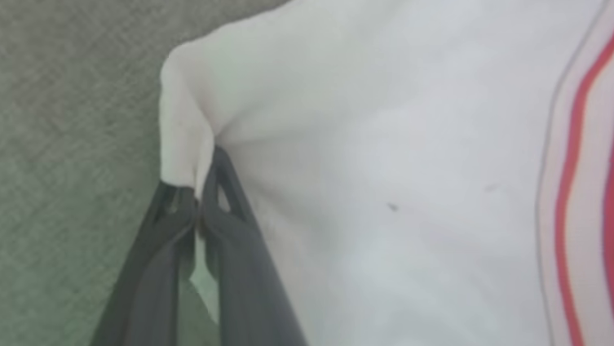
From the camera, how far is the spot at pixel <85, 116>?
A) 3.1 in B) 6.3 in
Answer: A
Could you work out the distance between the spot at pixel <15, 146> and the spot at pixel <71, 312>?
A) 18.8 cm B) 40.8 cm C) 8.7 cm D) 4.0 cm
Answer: D
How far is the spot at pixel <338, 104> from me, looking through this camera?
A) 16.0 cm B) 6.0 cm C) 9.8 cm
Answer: C
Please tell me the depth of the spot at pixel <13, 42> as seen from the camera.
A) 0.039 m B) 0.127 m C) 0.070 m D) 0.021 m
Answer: C
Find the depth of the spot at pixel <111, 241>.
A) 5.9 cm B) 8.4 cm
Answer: B
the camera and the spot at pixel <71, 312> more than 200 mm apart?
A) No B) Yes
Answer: A
